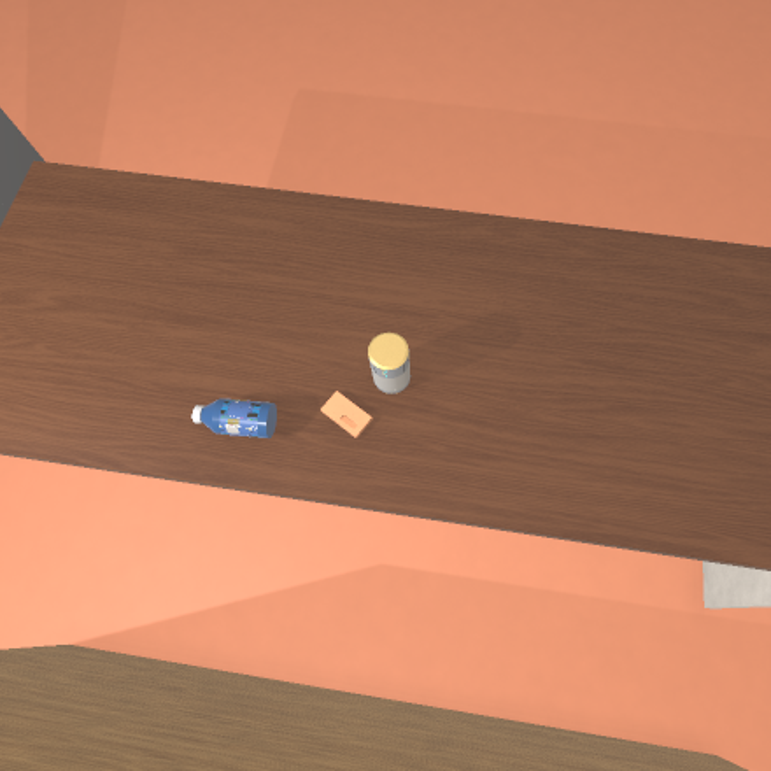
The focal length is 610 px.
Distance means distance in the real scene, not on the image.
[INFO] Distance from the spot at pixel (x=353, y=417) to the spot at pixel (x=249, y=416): 171 mm
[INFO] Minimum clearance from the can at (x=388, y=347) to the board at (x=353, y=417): 49 mm
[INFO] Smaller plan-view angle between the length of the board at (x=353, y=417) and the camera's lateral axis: 39 degrees
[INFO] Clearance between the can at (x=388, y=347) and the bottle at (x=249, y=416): 173 mm
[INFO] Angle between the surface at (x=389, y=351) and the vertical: 90 degrees
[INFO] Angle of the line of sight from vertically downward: 21 degrees
